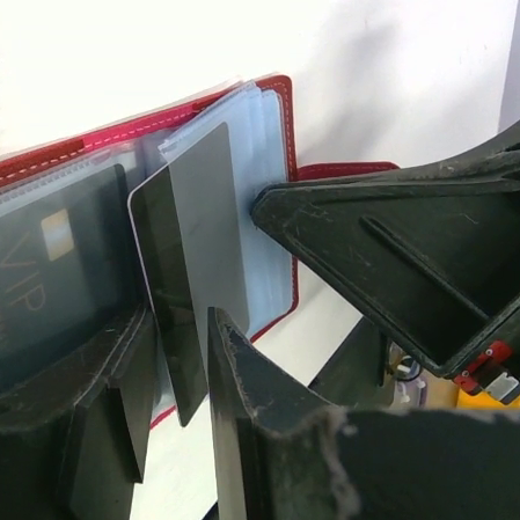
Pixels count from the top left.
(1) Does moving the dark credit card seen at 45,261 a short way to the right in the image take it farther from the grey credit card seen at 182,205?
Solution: no
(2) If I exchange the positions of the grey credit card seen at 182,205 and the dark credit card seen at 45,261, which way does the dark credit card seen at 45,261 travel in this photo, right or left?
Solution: right
